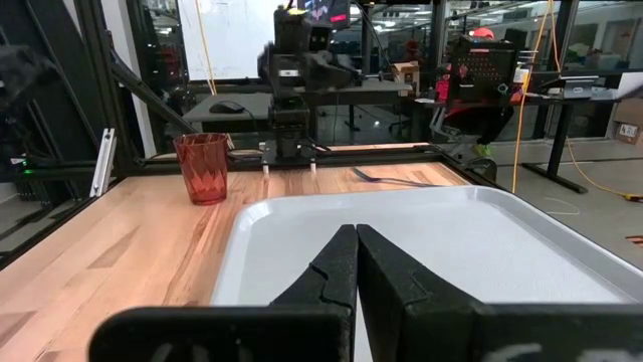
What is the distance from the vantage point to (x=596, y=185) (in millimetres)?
2789

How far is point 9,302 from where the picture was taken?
33.4 cm

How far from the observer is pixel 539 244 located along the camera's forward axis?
1.432 ft

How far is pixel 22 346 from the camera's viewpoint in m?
0.28

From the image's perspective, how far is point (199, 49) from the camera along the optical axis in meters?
2.55

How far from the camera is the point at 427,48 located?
3300 millimetres

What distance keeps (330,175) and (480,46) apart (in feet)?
6.29

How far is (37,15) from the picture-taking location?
201.5 cm

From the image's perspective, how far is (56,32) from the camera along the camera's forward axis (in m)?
2.13

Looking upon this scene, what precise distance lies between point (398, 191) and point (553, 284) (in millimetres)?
250

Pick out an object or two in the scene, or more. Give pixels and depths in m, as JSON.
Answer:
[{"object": "fork", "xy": [387, 180], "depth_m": 0.659}, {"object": "cup", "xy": [202, 167], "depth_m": 0.532}, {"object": "tray", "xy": [482, 241], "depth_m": 0.448}]

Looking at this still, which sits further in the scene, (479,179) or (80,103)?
(80,103)

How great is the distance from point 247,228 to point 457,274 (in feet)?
0.92

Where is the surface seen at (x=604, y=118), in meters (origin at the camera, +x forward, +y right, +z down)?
(3.871, 3.338, -0.772)

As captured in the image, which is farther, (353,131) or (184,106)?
(353,131)

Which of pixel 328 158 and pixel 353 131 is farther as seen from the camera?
pixel 353 131

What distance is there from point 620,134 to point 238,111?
186.49 inches

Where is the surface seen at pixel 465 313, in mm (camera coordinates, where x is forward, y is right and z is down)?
(41, 18, 16)
